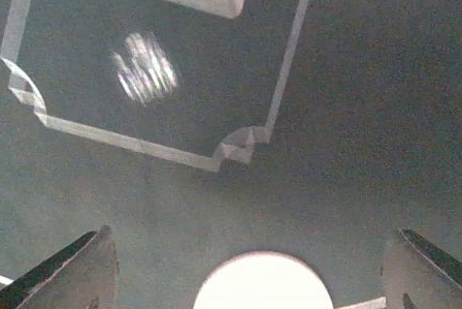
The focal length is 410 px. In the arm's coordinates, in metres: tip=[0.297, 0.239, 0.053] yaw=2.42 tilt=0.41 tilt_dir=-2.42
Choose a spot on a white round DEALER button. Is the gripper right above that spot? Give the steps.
White round DEALER button: at (262, 306)
Spot straight below the gripper: (243, 207)
Gap right in the image ≈ 0.006 m
Gap up in the image ≈ -0.034 m
Image right, in the arm's axes = (cos(yaw), sin(yaw)) = (cos(2.42), sin(2.42)) = (-0.751, 0.661)
Image up, in the arm's axes = (-sin(yaw), cos(yaw)) = (-0.661, -0.751)
Move = gap right × image right + gap up × image up = 0.006 × (-0.751, 0.661) + (-0.034) × (-0.661, -0.751) = (0.018, 0.030) m
Goal = tip + move = (0.297, 0.239) + (0.018, 0.030) = (0.315, 0.269) m
Distance to move = √(0.018² + 0.030²) = 0.035 m
Lined up (within 0.02 m)? 0.035 ≥ 0.02, so no
